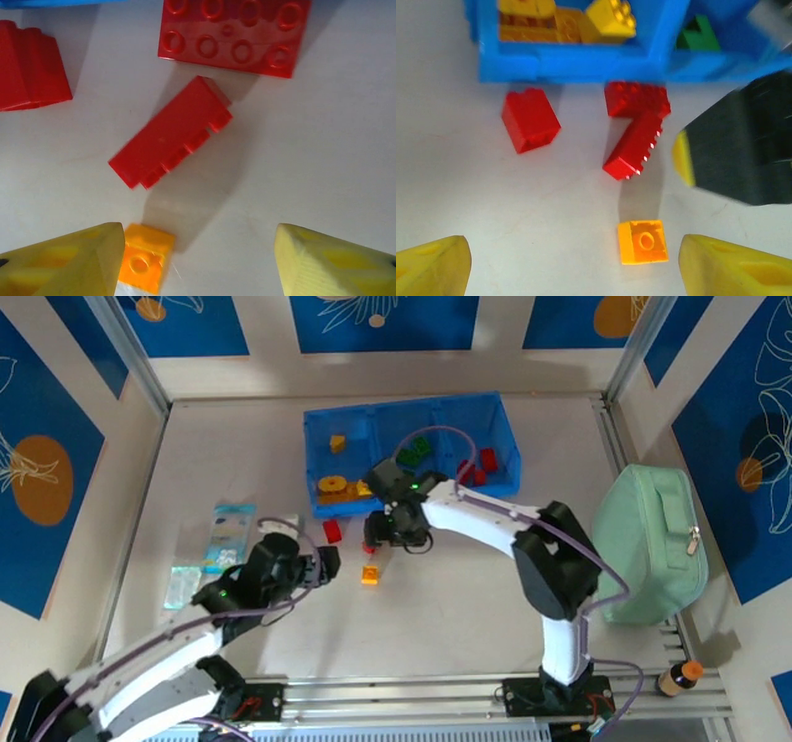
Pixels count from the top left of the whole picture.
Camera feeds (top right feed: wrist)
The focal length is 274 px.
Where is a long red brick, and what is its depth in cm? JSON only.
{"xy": [633, 144], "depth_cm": 22.9}
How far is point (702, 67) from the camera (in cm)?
26.8
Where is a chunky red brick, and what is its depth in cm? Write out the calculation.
Position in the image: (529, 119)
Edges: (518, 92), (542, 146)
Apparent size = sqrt((542 - 518)**2 + (146 - 92)**2) = 59 px
Real size ~ 4.8 cm
Depth = focal length * real size / apparent size = 274 * 4.8 / 59 = 22.3 cm
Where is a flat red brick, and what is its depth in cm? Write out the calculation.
Position in the image: (637, 97)
Edges: (605, 99), (668, 101)
Apparent size = sqrt((668 - 605)**2 + (101 - 99)**2) = 63 px
Real size ~ 6.4 cm
Depth = focal length * real size / apparent size = 274 * 6.4 / 63 = 27.8 cm
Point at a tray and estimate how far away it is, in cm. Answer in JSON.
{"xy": [557, 66], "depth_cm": 23.2}
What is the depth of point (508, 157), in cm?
22.1
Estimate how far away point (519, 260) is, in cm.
19.5
